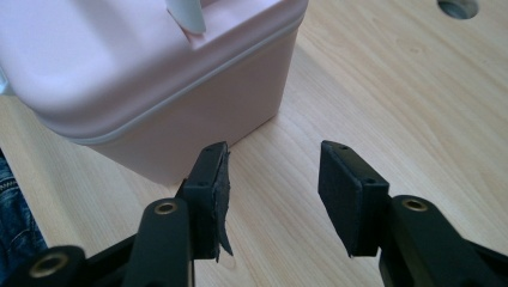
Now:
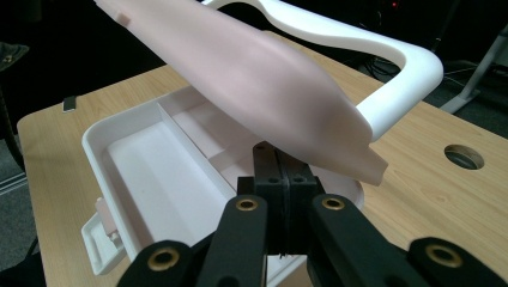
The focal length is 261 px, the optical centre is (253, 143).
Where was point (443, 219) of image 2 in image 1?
[411, 70]
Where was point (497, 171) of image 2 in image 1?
[488, 21]
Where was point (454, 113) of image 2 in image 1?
out of view
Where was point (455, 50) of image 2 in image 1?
out of view
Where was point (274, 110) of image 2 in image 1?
moved
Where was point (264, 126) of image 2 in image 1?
moved
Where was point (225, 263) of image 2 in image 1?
on the gripper
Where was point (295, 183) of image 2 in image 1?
on the gripper
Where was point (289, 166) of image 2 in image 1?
on the gripper
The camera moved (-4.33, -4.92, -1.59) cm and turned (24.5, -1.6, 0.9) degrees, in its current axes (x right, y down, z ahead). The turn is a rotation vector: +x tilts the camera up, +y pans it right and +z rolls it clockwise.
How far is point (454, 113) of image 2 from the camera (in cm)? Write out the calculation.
Same point in image 1: out of view, so can't triangulate
Depth: about 145.9 cm
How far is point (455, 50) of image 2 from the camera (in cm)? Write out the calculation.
Same point in image 1: out of view, so can't triangulate
Depth: about 181.5 cm
